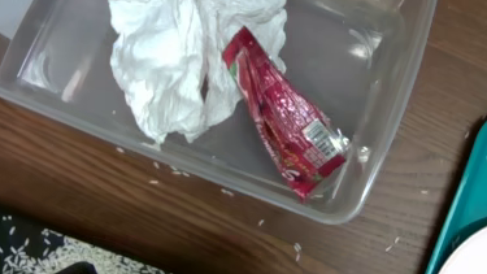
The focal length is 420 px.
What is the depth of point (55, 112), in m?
0.359
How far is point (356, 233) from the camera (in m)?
0.353
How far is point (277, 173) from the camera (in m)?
0.356
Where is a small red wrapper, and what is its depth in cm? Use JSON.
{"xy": [304, 144], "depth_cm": 34.3}
